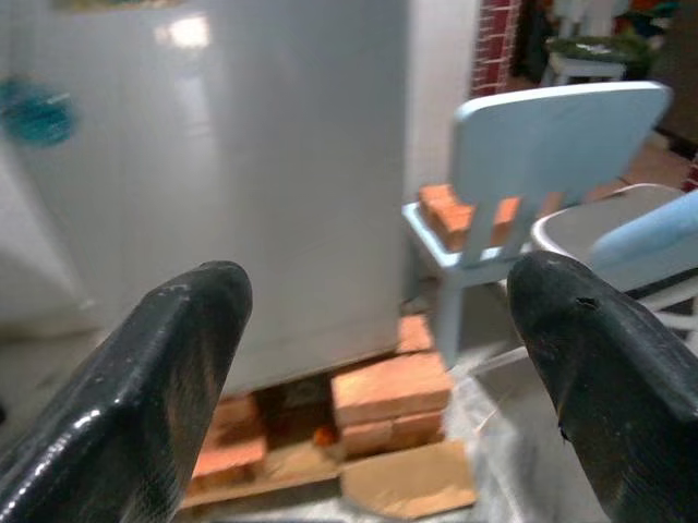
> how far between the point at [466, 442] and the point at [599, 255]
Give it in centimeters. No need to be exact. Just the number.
48
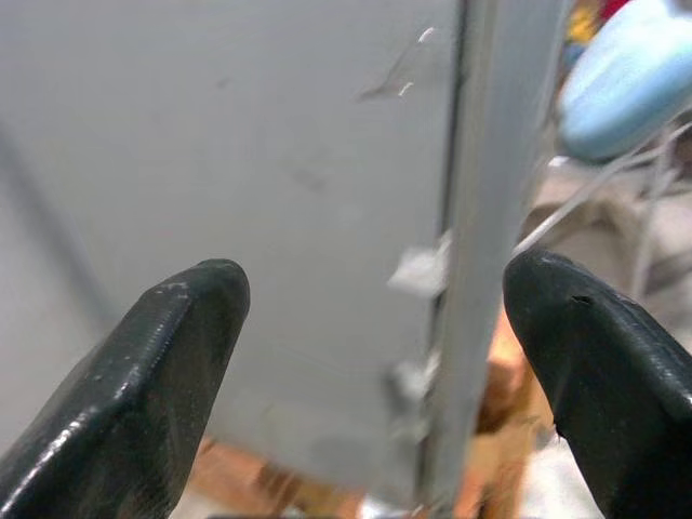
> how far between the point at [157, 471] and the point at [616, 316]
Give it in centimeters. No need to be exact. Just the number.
7
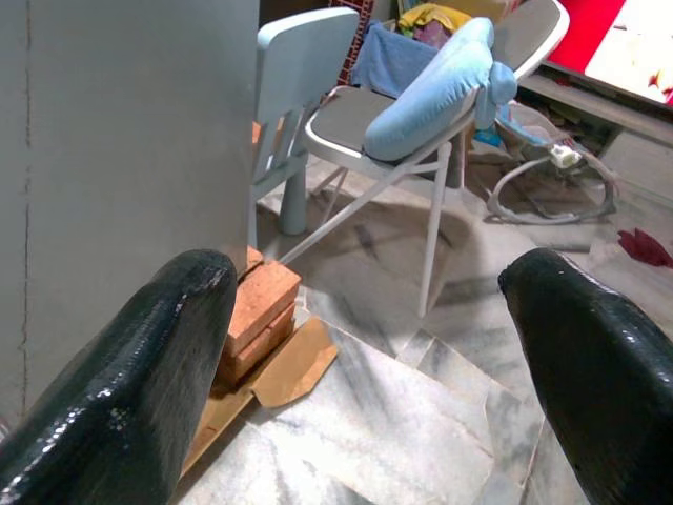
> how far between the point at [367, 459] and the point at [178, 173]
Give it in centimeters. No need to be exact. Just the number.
66
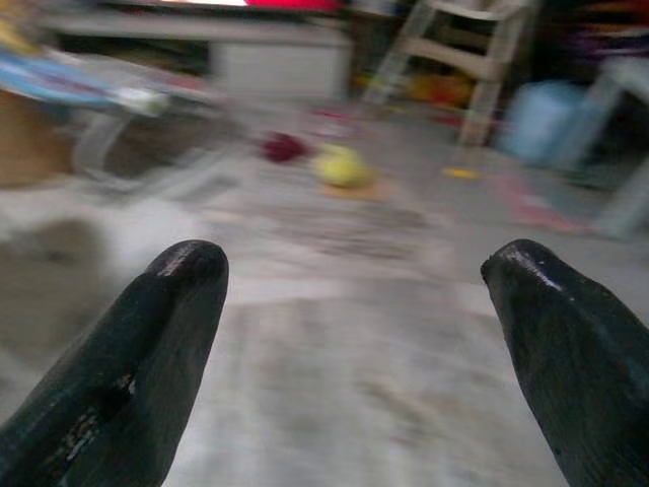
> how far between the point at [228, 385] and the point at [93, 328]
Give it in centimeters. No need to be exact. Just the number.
89
